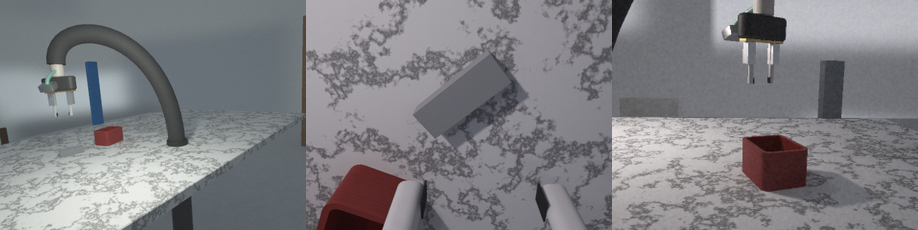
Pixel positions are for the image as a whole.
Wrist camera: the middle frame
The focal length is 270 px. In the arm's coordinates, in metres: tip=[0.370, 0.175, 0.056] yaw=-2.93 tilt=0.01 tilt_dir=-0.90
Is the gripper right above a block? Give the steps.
Block: pixel (462, 94)
Spot straight below the gripper: (473, 97)
Error right in the picture ≈ -0.012 m
Error up in the picture ≈ 0.003 m
Picture right, in the arm's axes = (cos(yaw), sin(yaw)) = (cos(-2.93), sin(-2.93)) = (-0.978, -0.210)
Picture up, in the arm's axes = (-sin(yaw), cos(yaw)) = (0.210, -0.978)
Move = error right × picture right + error up × picture up = -0.012 × (-0.978, -0.210) + 0.003 × (0.210, -0.978) = (0.012, 0.000) m
Goal = tip + move = (0.370, 0.175) + (0.012, 0.000) = (0.382, 0.175) m
Distance to move = √(0.012² + 0.000²) = 0.012 m
Lined up (within 0.02 m)? 0.012 < 0.02, so yes
